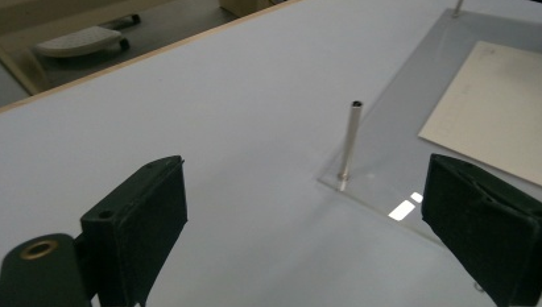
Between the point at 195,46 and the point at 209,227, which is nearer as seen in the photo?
the point at 209,227

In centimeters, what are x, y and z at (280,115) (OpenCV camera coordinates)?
(0.9, -3.5, 26.4)

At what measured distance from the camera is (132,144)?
0.831 ft

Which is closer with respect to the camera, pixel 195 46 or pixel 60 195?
pixel 60 195

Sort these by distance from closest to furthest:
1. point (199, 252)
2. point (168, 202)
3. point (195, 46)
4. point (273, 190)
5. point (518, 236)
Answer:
point (518, 236)
point (168, 202)
point (199, 252)
point (273, 190)
point (195, 46)

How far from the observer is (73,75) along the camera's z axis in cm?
148.0

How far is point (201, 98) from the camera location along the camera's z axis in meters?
0.29

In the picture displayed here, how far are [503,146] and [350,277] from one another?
166mm

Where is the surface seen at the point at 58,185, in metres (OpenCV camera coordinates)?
(-0.169, 0.025, 0.229)

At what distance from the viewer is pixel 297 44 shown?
1.140 ft

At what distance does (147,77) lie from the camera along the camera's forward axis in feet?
1.06

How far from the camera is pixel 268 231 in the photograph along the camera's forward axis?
0.19 m

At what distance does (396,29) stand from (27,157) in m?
0.42

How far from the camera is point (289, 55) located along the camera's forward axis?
331 mm

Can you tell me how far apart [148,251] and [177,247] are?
0.12 meters

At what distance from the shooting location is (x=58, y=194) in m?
0.22

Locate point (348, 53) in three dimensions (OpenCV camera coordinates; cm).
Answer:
(8.9, -11.5, 32.6)

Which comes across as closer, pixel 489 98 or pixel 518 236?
pixel 518 236

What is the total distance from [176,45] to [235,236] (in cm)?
30.3

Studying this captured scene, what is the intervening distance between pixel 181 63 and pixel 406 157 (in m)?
0.26

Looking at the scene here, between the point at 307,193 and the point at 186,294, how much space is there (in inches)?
3.97

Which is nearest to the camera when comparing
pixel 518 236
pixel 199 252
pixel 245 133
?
pixel 518 236

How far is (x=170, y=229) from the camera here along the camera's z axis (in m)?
0.09
